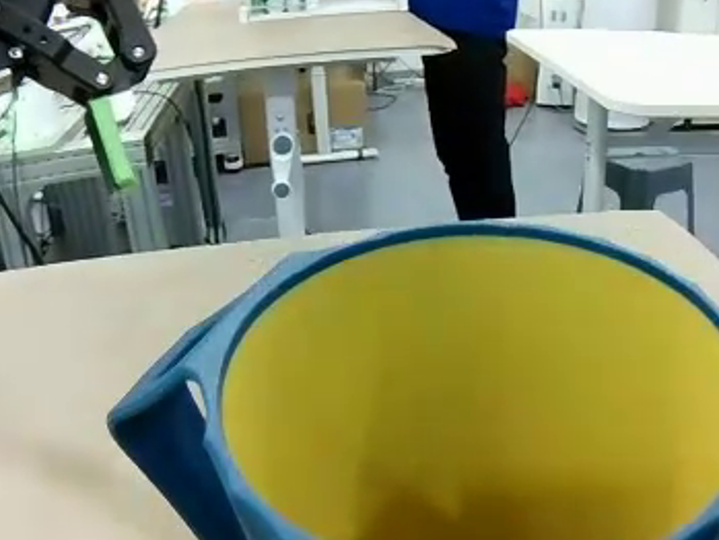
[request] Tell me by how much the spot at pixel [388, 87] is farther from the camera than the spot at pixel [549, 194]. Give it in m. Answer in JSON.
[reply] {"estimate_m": 1.27}
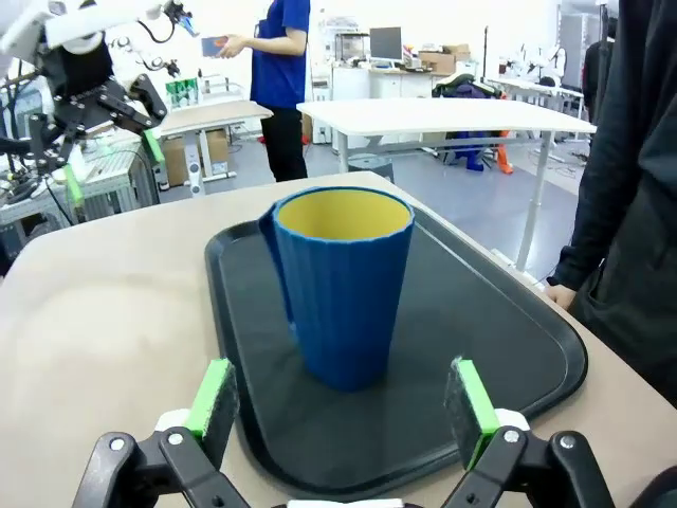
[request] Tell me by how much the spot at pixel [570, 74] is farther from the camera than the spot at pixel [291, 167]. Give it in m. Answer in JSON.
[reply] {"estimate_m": 3.07}
